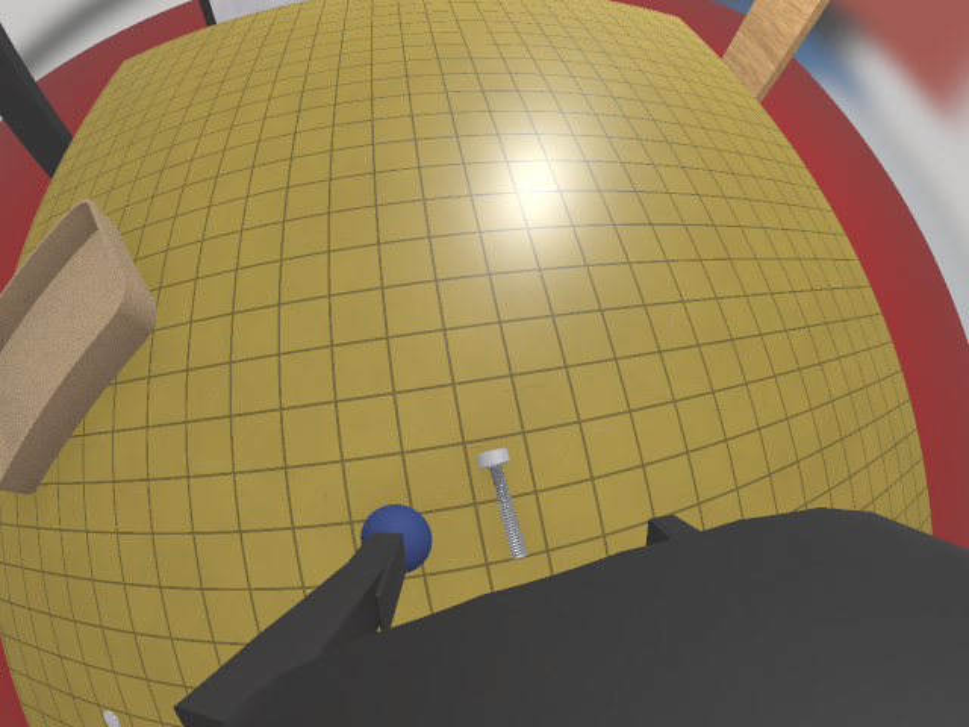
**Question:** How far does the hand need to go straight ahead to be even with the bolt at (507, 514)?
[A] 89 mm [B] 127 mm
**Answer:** [B]

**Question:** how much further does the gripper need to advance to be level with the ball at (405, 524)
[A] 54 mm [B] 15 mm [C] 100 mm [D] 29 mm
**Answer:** [C]

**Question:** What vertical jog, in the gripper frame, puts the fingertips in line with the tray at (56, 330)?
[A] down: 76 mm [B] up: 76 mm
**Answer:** [B]

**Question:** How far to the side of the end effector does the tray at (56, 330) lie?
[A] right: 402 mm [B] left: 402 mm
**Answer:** [B]

